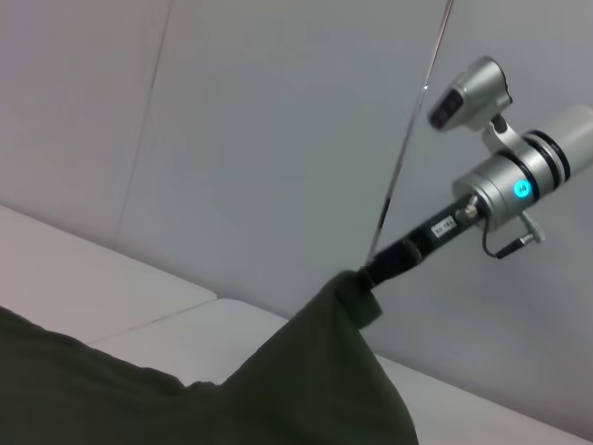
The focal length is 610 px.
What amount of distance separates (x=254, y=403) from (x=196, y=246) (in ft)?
1.294

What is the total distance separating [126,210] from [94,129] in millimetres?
126

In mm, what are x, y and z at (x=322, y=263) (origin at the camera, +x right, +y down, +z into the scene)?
(34, 54, 802)

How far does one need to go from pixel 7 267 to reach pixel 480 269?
0.548 m

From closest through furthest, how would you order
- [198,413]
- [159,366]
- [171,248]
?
[198,413] → [159,366] → [171,248]

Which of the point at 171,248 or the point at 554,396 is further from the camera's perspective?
the point at 171,248

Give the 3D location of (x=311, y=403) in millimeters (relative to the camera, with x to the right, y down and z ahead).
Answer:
(12, 143, 490)

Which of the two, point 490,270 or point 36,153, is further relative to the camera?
point 36,153

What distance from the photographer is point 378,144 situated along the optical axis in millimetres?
765

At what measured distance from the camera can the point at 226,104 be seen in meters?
0.826

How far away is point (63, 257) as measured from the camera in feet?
2.629

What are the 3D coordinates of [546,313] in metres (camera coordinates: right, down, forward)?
(0.287, 0.104, 0.712)

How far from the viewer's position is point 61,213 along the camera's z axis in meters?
0.925

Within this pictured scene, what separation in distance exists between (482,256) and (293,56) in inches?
13.48

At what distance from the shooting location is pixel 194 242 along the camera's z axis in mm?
860

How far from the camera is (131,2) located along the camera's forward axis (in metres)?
0.852

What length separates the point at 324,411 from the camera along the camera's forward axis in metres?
0.490

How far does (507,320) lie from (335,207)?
0.809ft

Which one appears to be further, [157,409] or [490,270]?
[490,270]

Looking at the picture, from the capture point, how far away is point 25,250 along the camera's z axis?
791 mm

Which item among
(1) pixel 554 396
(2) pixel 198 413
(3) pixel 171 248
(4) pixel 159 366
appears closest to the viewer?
(2) pixel 198 413

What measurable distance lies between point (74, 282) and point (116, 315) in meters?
0.095

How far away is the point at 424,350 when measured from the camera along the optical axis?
2.510ft
